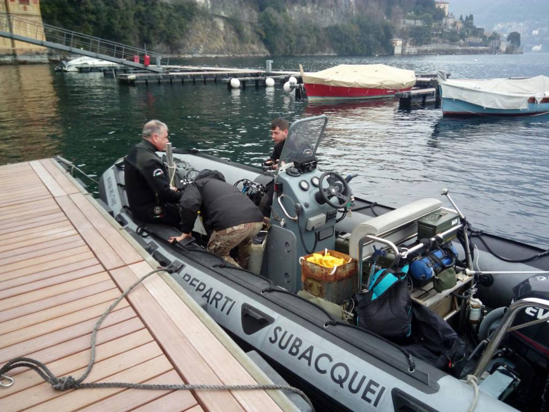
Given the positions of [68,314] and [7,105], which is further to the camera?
[7,105]

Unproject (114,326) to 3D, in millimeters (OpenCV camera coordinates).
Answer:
(-1135, 858, 2936)

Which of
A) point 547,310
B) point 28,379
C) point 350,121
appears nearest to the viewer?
point 28,379

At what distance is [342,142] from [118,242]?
46.0 feet

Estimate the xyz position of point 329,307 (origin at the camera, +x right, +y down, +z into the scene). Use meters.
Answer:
(0.52, 0.96, 3.93)

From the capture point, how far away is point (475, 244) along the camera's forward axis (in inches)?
197

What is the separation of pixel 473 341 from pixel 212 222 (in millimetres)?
2960

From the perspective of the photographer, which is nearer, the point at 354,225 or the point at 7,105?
the point at 354,225

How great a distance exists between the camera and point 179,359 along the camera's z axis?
2.61m

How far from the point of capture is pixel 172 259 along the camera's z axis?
4887 mm

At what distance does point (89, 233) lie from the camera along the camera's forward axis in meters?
4.52

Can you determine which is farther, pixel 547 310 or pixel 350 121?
pixel 350 121

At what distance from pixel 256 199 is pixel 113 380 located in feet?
11.6

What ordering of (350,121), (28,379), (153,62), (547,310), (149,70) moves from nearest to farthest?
(28,379) → (547,310) → (350,121) → (149,70) → (153,62)

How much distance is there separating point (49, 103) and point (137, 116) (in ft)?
21.5

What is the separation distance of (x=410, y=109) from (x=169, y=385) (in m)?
26.2

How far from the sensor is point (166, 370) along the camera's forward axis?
2.53 m

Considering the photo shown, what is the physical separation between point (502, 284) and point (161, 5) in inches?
3102

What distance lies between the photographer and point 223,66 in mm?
54969

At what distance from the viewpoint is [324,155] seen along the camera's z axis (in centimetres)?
1523

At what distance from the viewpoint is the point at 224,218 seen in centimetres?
455

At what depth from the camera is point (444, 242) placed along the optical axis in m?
4.09

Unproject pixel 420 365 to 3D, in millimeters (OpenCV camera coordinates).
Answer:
(1083, 1182, 3078)
